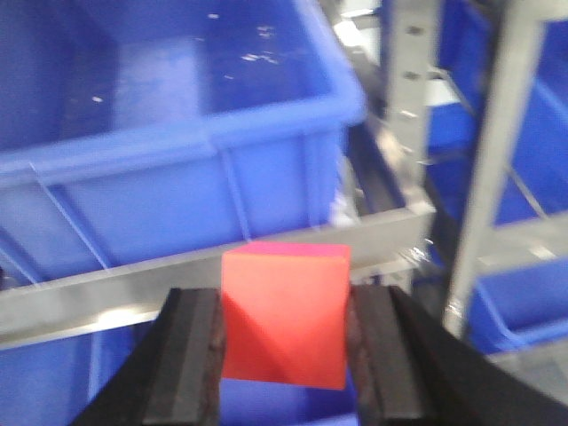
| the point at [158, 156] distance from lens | 12.5 inches |
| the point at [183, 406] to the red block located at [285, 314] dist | 1.7 inches |
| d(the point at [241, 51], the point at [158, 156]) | 17.7 inches |
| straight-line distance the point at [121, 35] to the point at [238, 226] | 18.8 inches |
